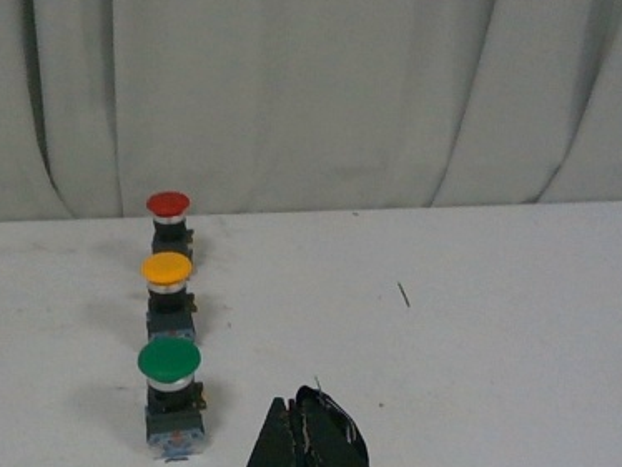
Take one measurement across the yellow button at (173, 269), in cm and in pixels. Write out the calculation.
Real size ≈ 3.7 cm
Endpoints: (142, 269), (192, 269)
Size in pixels = 192 − 142 = 50 px
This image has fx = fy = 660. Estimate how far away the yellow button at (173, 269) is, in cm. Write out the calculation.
Distance = focal length × real size / size in pixels = 660 × 3.7 / 50 = 48.8 cm
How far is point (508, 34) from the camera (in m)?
0.59
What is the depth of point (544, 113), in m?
0.65
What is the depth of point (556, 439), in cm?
44.1
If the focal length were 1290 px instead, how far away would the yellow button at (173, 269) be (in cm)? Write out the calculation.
Distance = focal length × real size / size in pixels = 1290 × 3.7 / 50 = 95.5 cm
